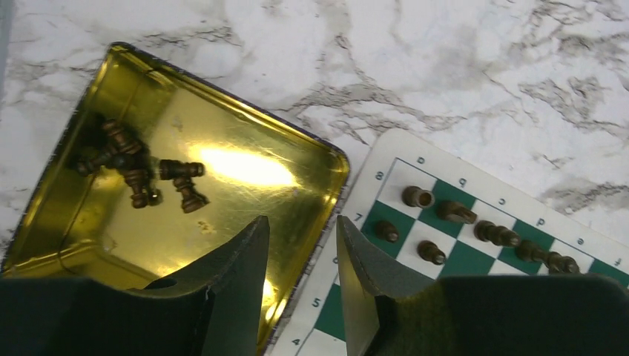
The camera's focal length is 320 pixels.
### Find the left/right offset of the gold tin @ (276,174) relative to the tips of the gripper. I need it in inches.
Estimate: 0.9 in left.

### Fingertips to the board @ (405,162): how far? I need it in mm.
I'd put it at 134 mm.

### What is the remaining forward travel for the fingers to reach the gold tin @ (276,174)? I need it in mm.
83 mm forward.

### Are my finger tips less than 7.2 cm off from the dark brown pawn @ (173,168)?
no

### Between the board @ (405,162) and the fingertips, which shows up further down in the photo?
In the photo, the fingertips appear further down.

